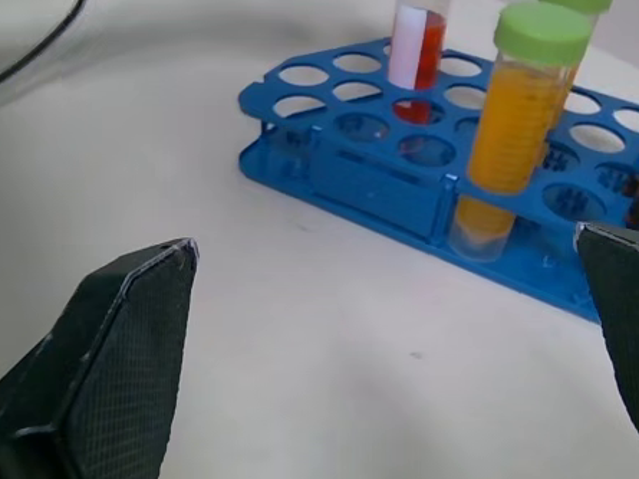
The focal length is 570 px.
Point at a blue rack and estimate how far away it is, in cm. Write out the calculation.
Position in the image: (342, 156)
Opposite edges: (245, 90), (624, 215)
Size in pixels = √((624 - 245)² + (215 - 90)²) = 399 px
True size ≈ 19.5 cm
Distance from the camera = focal length × true size / size in pixels = 570 × 19.5 / 399 = 27.9 cm
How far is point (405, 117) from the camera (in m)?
0.321
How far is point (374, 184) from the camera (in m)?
0.279
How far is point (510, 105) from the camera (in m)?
0.232
